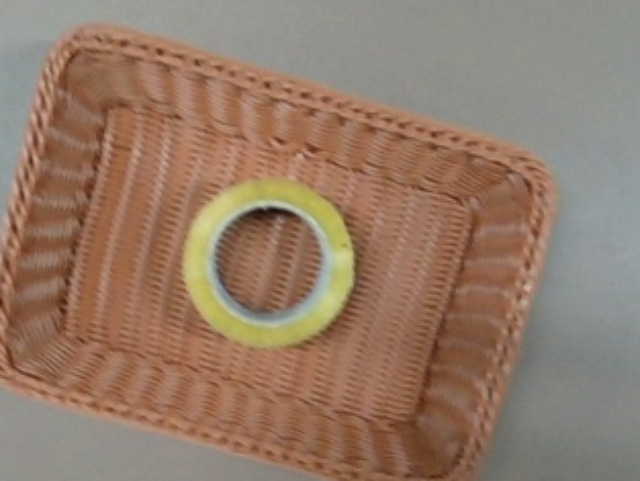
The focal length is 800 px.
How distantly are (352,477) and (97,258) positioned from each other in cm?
23.8

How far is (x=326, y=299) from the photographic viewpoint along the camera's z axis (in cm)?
53.8

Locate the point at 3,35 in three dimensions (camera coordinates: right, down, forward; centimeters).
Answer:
(-22.4, -14.3, 56.3)

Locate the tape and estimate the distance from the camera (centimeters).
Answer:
(270, 263), 57.8 centimeters

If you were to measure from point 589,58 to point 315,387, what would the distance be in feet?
1.025

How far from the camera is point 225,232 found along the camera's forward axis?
1.882 ft

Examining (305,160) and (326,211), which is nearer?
(326,211)

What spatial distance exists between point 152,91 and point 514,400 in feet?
1.134

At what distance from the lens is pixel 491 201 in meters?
0.569

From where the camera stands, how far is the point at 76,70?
0.518 meters

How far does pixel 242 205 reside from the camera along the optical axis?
1.718ft

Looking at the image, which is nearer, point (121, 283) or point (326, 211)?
point (326, 211)

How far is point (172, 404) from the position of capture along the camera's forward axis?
0.537 metres

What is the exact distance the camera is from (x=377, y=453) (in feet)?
1.823

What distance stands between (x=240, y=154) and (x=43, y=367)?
20.2 cm

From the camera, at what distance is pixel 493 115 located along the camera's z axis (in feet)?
1.945

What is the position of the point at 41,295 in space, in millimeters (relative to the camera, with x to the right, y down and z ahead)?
(-194, 39, 543)
